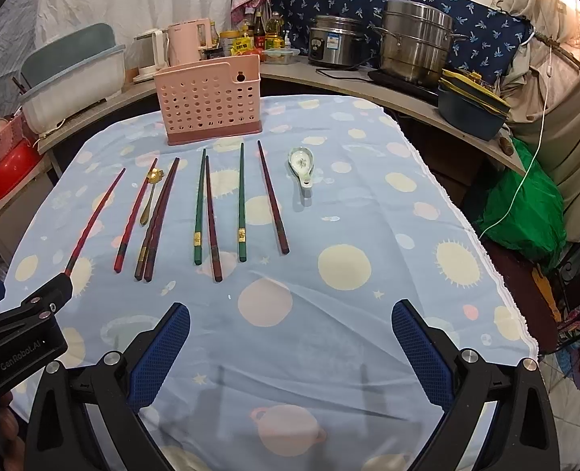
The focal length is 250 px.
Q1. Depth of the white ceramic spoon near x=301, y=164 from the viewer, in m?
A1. Around 0.357 meters

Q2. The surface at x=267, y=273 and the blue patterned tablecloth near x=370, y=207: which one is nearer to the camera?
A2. The surface at x=267, y=273

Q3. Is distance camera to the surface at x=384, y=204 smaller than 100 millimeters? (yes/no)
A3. No

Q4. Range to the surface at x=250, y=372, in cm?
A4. Around 16.8 centimeters

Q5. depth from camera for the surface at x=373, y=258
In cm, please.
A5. Around 24.3 centimeters

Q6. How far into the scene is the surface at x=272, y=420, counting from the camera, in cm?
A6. Around 14.2 centimeters

